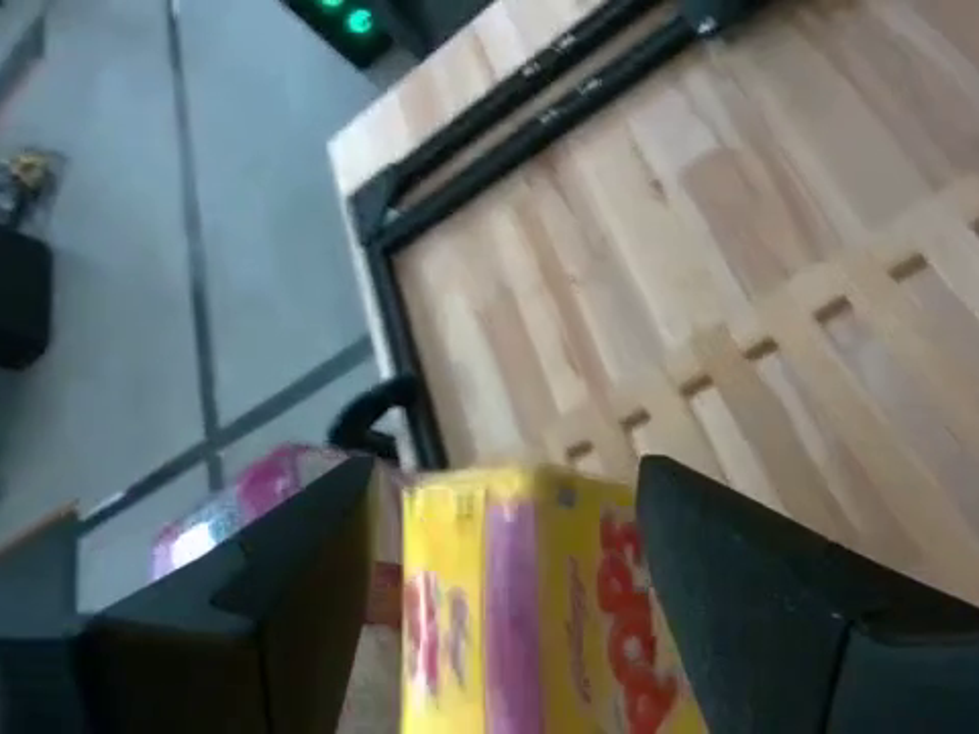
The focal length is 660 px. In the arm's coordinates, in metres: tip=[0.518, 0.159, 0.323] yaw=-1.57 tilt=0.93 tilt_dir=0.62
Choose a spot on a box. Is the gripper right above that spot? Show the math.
Box: at (512, 600)
Spot straight below the gripper: (853, 577)
Gap right in the image: about -0.019 m
Gap up in the image: about -0.016 m
Image right, in the arm's axes = (cos(yaw), sin(yaw)) = (cos(-1.57), sin(-1.57)) = (0.001, -1.000)
Image up, in the arm's axes = (-sin(yaw), cos(yaw)) = (1.000, 0.001)
Move = gap right * image right + gap up * image up = -0.019 * (0.001, -1.000) + (-0.016) * (1.000, 0.001) = (-0.016, 0.019) m
Goal = tip + move = (0.518, 0.159) + (-0.016, 0.019) = (0.502, 0.178) m
Distance to move = sqrt((-0.016)^2 + 0.019^2) = 0.025 m
Lined up (within 0.02 m)? 0.025 >= 0.02, so no
